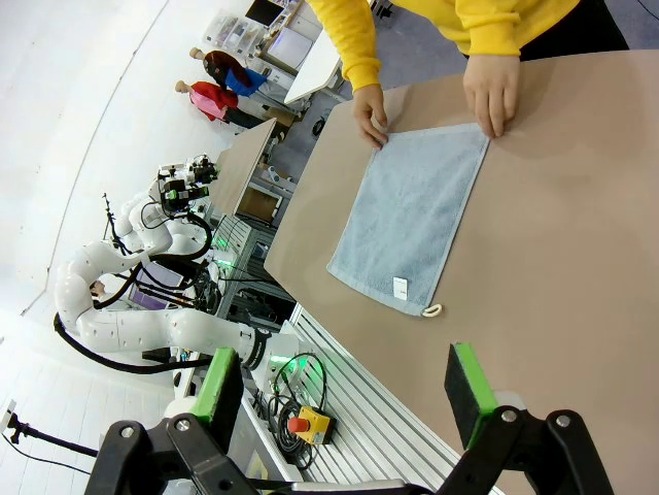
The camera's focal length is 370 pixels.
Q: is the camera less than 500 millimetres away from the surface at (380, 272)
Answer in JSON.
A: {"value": false}
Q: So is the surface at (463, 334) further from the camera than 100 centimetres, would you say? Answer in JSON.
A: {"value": false}
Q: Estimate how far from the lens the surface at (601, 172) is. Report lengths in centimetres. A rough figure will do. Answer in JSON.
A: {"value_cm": 37}
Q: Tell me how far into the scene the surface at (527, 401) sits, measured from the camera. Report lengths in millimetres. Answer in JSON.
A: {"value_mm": 361}
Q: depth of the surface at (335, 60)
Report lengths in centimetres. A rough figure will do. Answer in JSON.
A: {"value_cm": 144}
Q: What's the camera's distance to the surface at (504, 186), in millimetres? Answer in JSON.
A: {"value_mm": 502}
